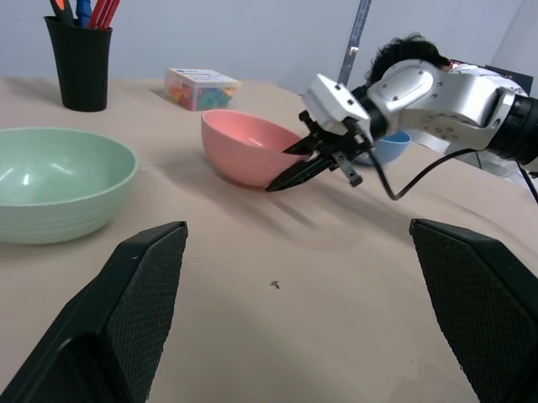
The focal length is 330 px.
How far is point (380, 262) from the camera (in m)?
0.312
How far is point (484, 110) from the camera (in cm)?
30.3
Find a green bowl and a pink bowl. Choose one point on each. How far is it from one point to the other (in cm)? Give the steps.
Green bowl: pixel (59, 189), depth ≈ 30.6 cm
Pink bowl: pixel (244, 147), depth ≈ 33.5 cm
Difference across the image ≈ 17.6 cm
Depth difference = 33.5 - 30.6 = 2.9 cm
Straight-line distance = √(difference across the image² + depth difference²) = √(17.6² + 2.9²) = 17.8 cm
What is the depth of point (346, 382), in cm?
20.0
